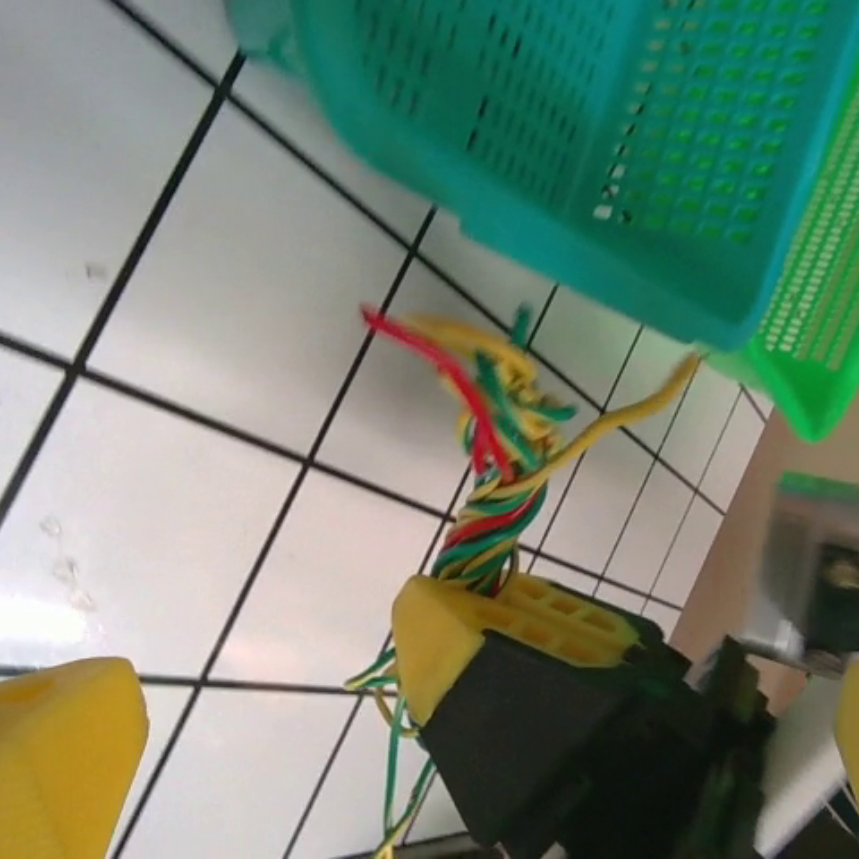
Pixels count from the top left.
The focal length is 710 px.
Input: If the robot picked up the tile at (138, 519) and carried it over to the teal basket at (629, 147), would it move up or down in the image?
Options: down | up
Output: up
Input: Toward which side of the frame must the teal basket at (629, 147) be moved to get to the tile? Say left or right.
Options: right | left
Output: left
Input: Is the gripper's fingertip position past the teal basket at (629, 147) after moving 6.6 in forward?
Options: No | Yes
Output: No
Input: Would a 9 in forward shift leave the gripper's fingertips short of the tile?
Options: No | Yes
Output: No
